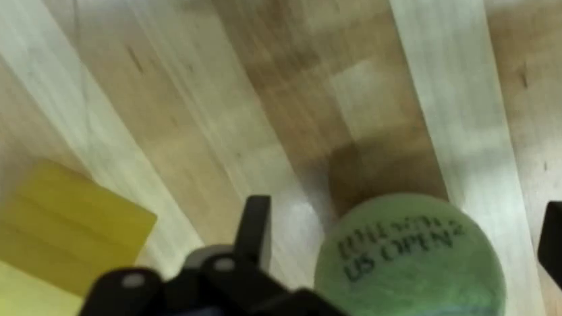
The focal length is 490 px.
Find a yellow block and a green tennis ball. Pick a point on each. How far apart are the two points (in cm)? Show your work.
Yellow block: at (65, 232), depth ≈ 17.9 cm
Green tennis ball: at (409, 276), depth ≈ 14.7 cm
Difference across the image ≈ 11.9 cm
Depth difference = 17.9 − 14.7 = 3.2 cm
Straight-line distance = √(difference across the image² + depth difference²) = √(11.9² + 3.2²) = 12.3 cm
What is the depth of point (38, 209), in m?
0.182
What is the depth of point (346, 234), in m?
0.165
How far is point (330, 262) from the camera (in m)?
0.164
